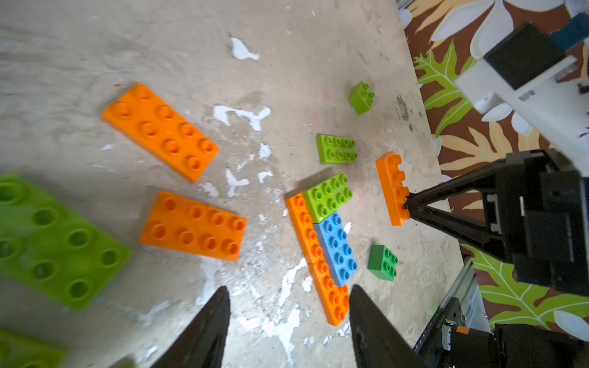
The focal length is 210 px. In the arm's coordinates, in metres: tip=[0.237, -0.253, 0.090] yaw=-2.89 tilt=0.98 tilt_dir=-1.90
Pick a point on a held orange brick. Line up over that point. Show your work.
Held orange brick: at (393, 187)
Where the gripper would land: (224, 279)
Offset right in the image ≈ 0.129 m
Offset up in the image ≈ 0.072 m
Image right, in the arm's axes = (cos(yaw), sin(yaw)) = (cos(-2.89), sin(-2.89)) = (-0.969, -0.249)
Image up, in the arm's axes = (-sin(yaw), cos(yaw)) = (0.249, -0.969)
Move = offset right × image right + offset up × image up = 0.129 × (-0.969, -0.249) + 0.072 × (0.249, -0.969) = (-0.107, -0.102) m
Target = tip + move = (0.237, -0.253) + (-0.107, -0.102) = (0.130, -0.355) m
Length of the move = √((-0.107)² + (-0.102)²) = 0.148 m
Lined up before moving (within 0.02 m)? 0.148 ≥ 0.02, so no
